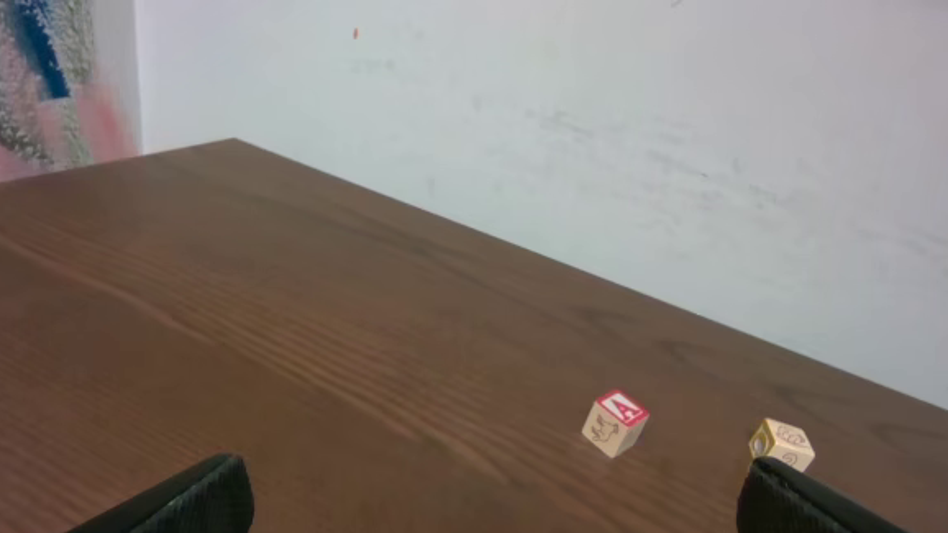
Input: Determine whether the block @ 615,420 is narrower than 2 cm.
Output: Nope
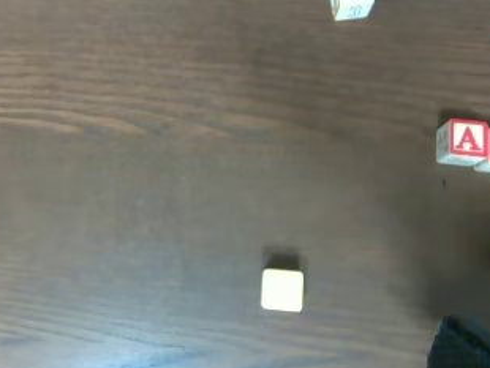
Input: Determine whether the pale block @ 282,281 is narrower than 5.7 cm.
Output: Yep
